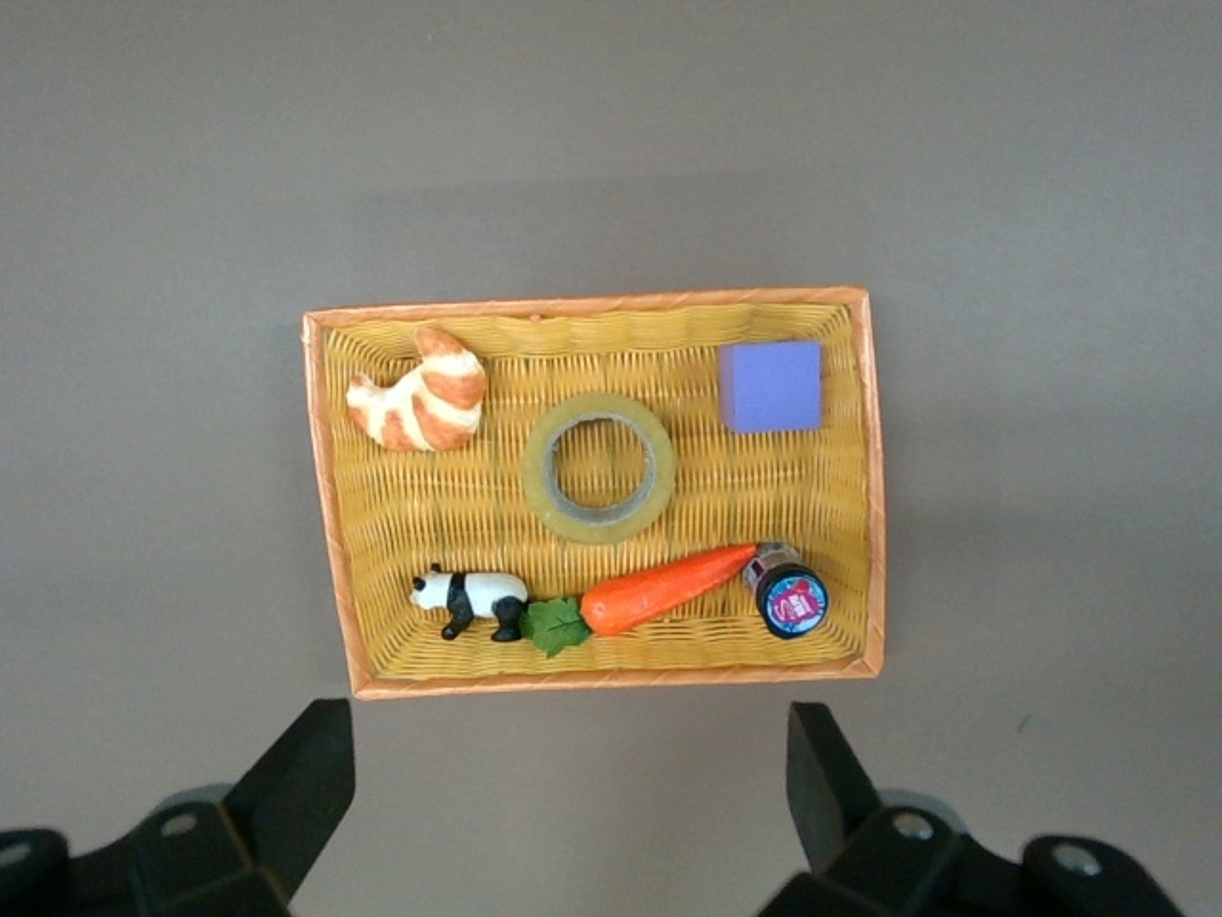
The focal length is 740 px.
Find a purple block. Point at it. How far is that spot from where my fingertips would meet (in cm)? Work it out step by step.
Where the fingertips would meet: at (570, 746), depth ≈ 16.4 cm
Purple block: at (770, 392), depth ≈ 51.5 cm
Ahead = object depth - fingertip depth = 51.5 - 16.4 = 35.1 cm
Right of the fingertips ≈ 11.7 cm
Down from the fingertips ≈ -11.4 cm
Total distance = sqrt(ahead^2 + right^2 + down^2) = sqrt(35.1^2 + 11.7^2 + (-11.4)^2) = 38.7 cm
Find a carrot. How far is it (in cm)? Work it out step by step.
Position in the image: (621, 602)
Opposite edges: (584, 620), (745, 545)
Apparent size = sqrt((745 - 584)^2 + (620 - 545)^2) = 178 px
Real size ≈ 13.8 cm
Distance from the camera = focal length * real size / apparent size = 740 * 13.8 / 178 = 57.4 cm
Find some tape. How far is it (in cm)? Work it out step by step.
Position in the image: (579, 524)
Opposite edges: (524, 469), (674, 469)
Apparent size = 674 - 524 = 150 px
Real size ≈ 10.9 cm
Distance from the camera = focal length * real size / apparent size = 740 * 10.9 / 150 = 53.8 cm
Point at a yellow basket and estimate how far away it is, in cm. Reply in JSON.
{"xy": [401, 511], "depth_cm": 58.6}
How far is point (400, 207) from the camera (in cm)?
56.2
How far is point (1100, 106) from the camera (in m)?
0.556
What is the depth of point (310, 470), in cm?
58.8
